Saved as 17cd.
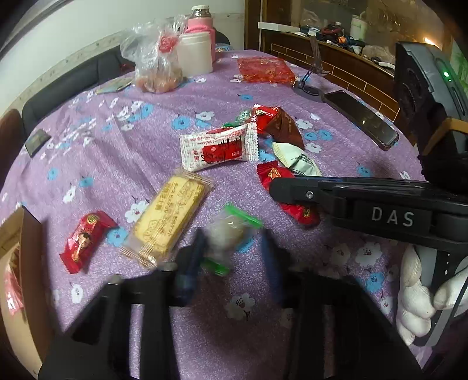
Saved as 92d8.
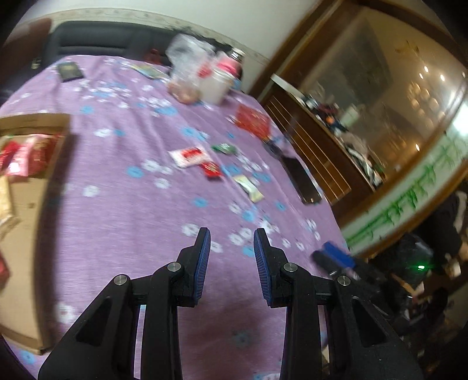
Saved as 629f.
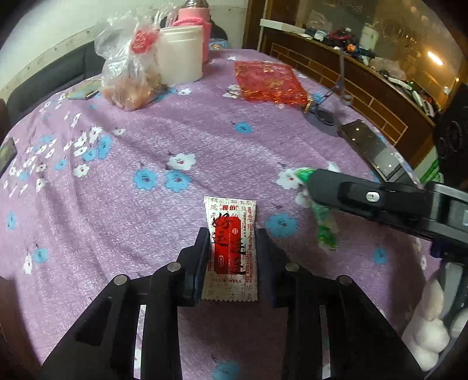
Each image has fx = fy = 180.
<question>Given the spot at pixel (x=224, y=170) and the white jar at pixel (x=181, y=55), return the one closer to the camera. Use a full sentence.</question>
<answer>Out of the spot at pixel (x=224, y=170) and the white jar at pixel (x=181, y=55), closest to the camera is the spot at pixel (x=224, y=170).</answer>
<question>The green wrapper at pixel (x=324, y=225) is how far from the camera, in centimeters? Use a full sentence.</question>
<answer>In camera coordinates, the green wrapper at pixel (x=324, y=225) has a depth of 14.3 cm.</answer>
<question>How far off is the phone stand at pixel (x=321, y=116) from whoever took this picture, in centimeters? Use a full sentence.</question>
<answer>The phone stand at pixel (x=321, y=116) appears at a camera distance of 24.3 cm.</answer>
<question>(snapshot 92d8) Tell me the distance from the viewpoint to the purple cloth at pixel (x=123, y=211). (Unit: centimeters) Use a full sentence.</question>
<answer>Relative to the camera, the purple cloth at pixel (x=123, y=211) sits at a depth of 19.1 cm.</answer>
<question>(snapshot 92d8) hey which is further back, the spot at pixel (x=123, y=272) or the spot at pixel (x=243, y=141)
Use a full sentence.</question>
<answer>Of the spot at pixel (x=123, y=272) and the spot at pixel (x=243, y=141), the one with the larger depth is the spot at pixel (x=243, y=141).</answer>
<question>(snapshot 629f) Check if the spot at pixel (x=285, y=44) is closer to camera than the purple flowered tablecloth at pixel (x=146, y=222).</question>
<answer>no</answer>
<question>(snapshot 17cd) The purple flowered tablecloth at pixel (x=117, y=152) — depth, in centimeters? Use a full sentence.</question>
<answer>The z-distance from the camera to the purple flowered tablecloth at pixel (x=117, y=152) is 18.8 cm.</answer>
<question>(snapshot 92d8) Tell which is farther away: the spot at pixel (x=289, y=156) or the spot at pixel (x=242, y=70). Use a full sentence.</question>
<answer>In terms of distance to the camera, between the spot at pixel (x=289, y=156) and the spot at pixel (x=242, y=70) the larger belongs to the spot at pixel (x=242, y=70).</answer>
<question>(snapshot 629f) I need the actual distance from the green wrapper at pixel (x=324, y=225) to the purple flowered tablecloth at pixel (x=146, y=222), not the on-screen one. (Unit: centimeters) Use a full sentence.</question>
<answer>As the crow flies, the green wrapper at pixel (x=324, y=225) to the purple flowered tablecloth at pixel (x=146, y=222) is 15.0 cm.</answer>
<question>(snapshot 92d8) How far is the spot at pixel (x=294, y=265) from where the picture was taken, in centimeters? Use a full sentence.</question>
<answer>As far as I can tell, the spot at pixel (x=294, y=265) is 7.7 cm from the camera.</answer>
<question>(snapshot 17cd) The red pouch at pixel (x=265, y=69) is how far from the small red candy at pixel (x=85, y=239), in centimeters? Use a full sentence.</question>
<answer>In the real scene, the small red candy at pixel (x=85, y=239) and the red pouch at pixel (x=265, y=69) are separated by 42.9 cm, point to point.</answer>
